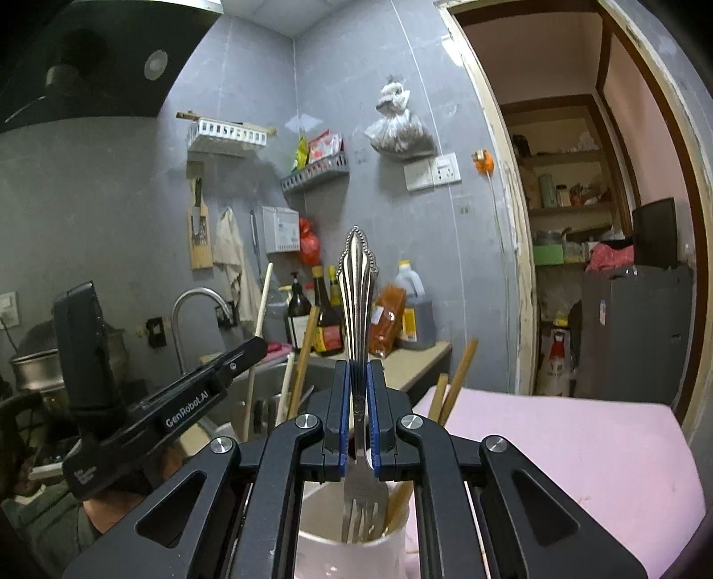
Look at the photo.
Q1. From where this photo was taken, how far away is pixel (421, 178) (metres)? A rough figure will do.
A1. 0.75 m.

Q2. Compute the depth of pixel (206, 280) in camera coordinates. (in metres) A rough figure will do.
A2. 0.74 m.

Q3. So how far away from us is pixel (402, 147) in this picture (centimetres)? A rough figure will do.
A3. 69 cm.

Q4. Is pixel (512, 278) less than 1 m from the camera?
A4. Yes.

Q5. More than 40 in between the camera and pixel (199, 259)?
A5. No.

